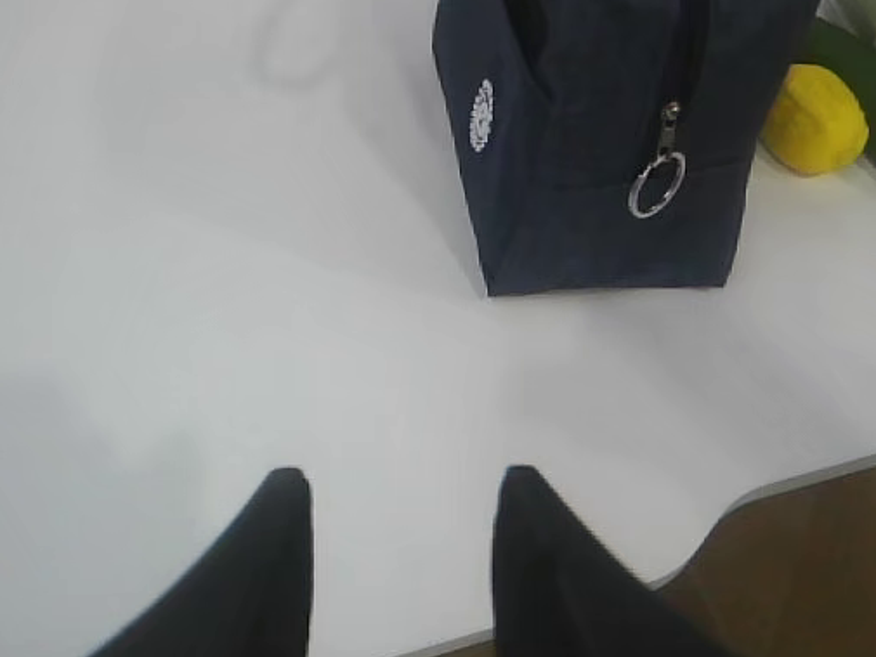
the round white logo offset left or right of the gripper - Right by 42 millimetres.
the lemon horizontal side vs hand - Right.
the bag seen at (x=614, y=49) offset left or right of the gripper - Right by 79 millimetres.
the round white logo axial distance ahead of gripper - 318 millimetres.
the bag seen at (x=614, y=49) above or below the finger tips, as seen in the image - Above.
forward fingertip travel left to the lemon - 364 millimetres.
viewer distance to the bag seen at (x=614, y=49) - 308 millimetres.
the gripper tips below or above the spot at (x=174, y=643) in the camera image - Above.
